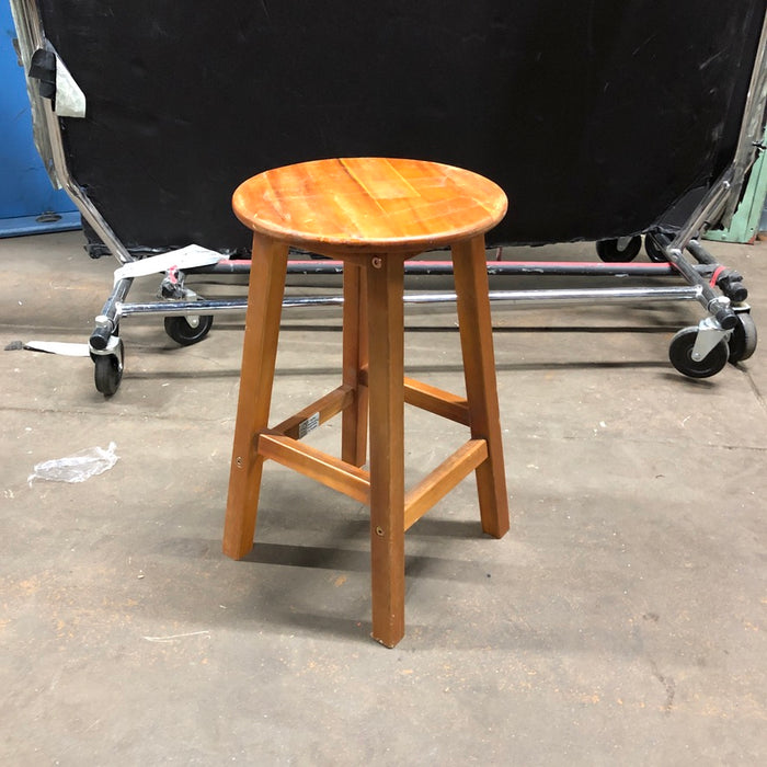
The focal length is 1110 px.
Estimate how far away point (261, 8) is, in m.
1.772
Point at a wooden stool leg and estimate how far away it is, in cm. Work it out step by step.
Pixel: (387, 446)
Endpoints: (387, 259), (390, 647)
Apparent size = √((390 - 387)² + (647 - 259)²) = 388 px
Actual size ≈ 46.0 cm
Depth = focal length · actual size / apparent size = 1110 · 46.0 / 388 = 131.6 cm
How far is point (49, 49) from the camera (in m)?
1.771
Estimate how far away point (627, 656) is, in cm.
137.8
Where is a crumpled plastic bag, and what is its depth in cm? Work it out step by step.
Pixel: (76, 466)
Endpoints: (27, 478), (117, 456)
Apparent size = √((117 - 27)² + (478 - 456)²) = 93 px
Actual size ≈ 14.1 cm
Depth = focal length · actual size / apparent size = 1110 · 14.1 / 93 = 168.3 cm
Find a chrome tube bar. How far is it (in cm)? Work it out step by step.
Pixel: (425, 299)
Endpoints: (118, 308), (697, 290)
Apparent size = √((697 - 118)² + (308 - 290)²) = 579 px
Actual size ≈ 104.4 cm
Depth = focal length · actual size / apparent size = 1110 · 104.4 / 579 = 200.1 cm
